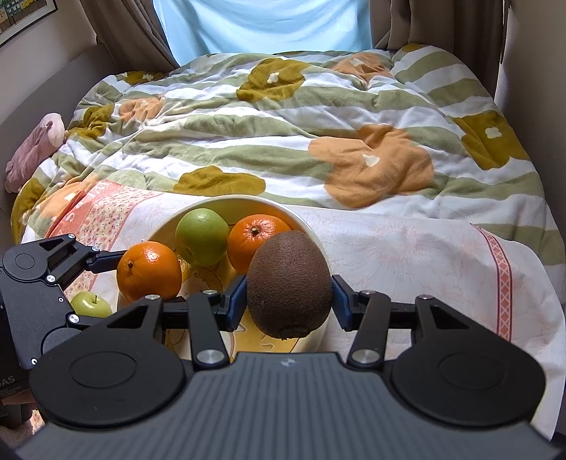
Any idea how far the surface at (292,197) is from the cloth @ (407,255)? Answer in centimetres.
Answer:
32.1 centimetres
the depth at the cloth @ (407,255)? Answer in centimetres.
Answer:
22.8 centimetres
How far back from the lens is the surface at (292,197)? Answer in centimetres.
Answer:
52.4 centimetres
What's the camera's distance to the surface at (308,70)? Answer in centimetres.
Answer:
73.0 centimetres
